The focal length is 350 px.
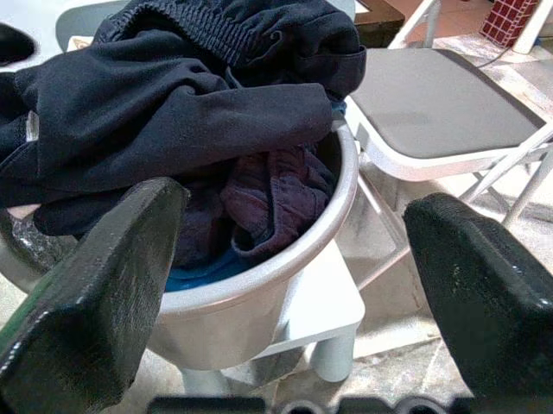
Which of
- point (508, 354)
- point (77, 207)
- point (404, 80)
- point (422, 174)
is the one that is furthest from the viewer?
point (404, 80)

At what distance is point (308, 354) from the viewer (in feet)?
2.54

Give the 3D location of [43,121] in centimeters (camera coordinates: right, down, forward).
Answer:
(-12.4, -4.4, 18.2)

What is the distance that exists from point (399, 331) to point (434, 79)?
0.56 meters

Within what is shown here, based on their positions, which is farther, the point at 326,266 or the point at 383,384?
the point at 383,384

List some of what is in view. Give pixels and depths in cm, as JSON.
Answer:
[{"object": "small white stool", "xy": [327, 304], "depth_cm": 55.4}]

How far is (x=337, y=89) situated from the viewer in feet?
0.98

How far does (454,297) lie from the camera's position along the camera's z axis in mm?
78

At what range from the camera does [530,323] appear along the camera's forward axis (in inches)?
2.29

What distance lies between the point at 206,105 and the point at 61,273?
0.16 m

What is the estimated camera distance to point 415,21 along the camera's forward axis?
29.85 inches

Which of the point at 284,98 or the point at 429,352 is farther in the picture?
the point at 429,352

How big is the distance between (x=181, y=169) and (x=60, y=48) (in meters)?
0.31

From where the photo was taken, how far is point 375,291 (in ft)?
2.83

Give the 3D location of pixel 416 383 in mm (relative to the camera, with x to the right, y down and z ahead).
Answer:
(293, 382, 741)

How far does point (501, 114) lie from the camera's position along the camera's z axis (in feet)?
2.13

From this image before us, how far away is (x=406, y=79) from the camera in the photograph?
0.72 m

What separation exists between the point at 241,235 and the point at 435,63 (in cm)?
74.4
